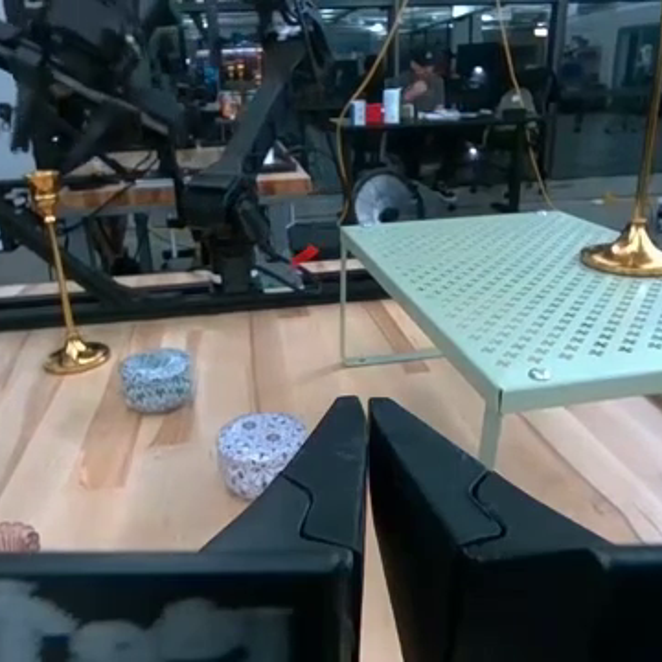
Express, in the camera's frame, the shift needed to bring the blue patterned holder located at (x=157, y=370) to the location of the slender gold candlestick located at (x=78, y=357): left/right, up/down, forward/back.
111 mm to the left, 6 mm up and 108 mm forward
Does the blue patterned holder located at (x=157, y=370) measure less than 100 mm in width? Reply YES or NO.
YES
